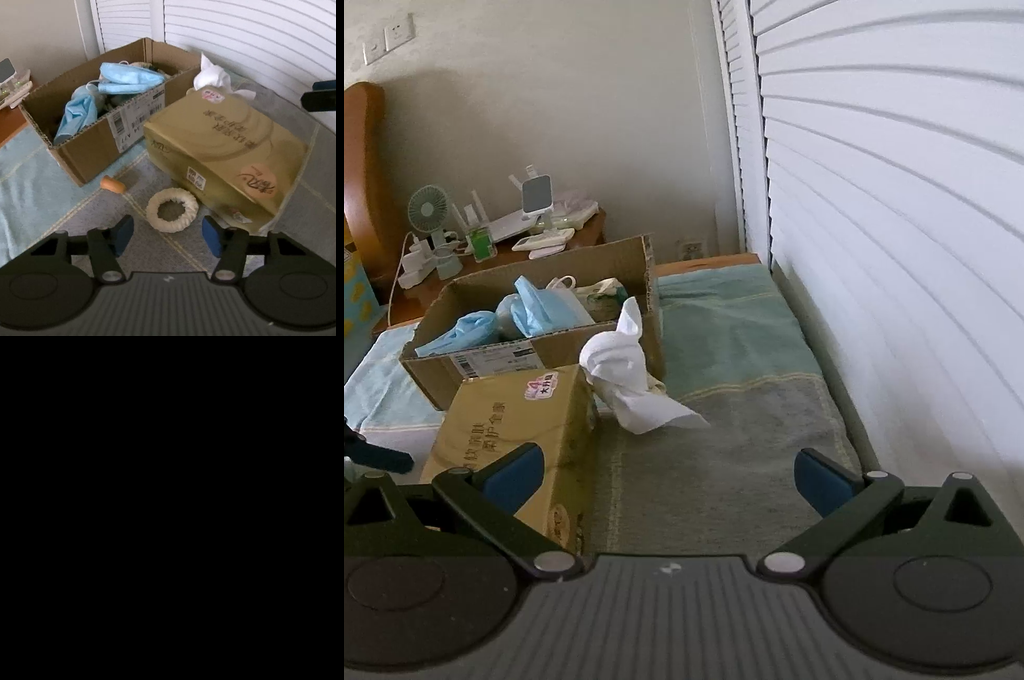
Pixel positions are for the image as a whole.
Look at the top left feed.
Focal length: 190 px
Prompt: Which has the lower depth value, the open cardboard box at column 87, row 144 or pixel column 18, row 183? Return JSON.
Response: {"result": "open cardboard box at column 87, row 144"}

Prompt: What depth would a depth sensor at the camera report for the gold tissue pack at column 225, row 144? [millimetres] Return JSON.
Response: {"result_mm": 146}

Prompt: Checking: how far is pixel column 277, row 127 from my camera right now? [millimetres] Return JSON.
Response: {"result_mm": 160}

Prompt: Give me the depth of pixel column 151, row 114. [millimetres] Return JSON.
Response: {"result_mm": 212}

